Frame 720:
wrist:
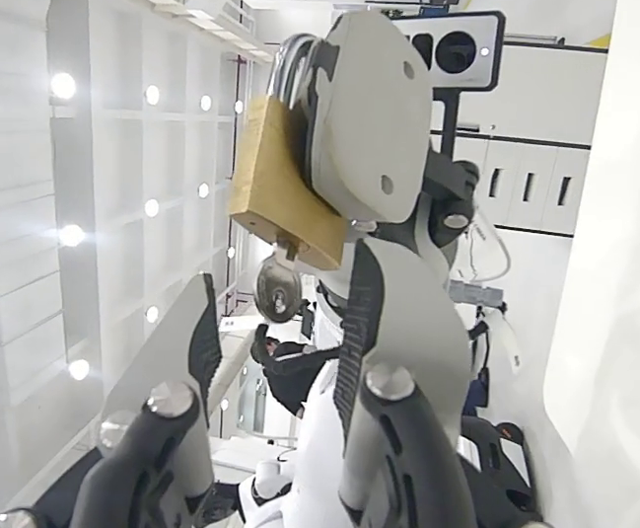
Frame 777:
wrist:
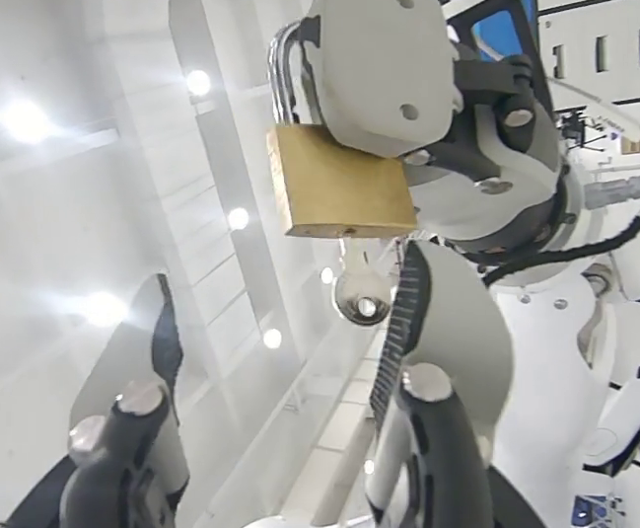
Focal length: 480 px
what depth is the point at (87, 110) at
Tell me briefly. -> 3.3 m, roughly.
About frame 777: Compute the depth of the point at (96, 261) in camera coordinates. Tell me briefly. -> It's 3.3 m away.
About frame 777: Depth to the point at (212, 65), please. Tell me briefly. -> That's 4.3 m.
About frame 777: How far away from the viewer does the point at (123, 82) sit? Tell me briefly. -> Somewhere near 3.4 m.
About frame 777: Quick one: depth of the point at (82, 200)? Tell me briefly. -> 3.2 m from the camera.
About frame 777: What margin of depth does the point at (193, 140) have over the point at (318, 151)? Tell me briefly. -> 3.9 m.
